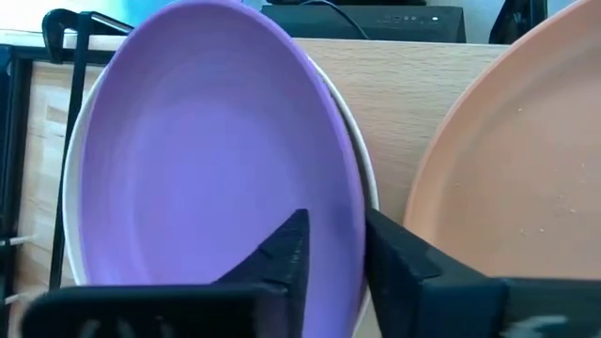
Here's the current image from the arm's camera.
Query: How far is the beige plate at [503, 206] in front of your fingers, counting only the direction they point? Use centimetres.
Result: 0.8 cm
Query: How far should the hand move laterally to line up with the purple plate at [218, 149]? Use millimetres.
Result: Left 55 mm
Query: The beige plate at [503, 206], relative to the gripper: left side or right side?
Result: Right
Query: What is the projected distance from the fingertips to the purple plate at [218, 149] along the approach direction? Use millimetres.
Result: 51 mm
